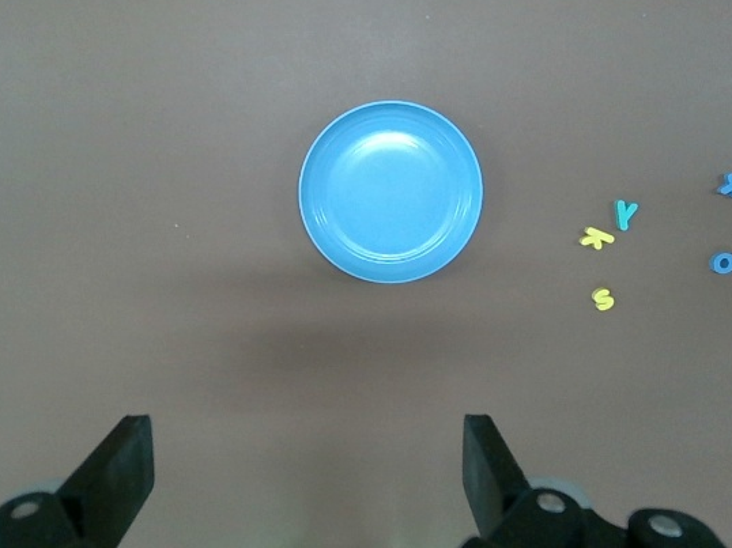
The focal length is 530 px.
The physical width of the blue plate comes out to 0.199 m.
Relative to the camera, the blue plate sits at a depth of 0.585 m.
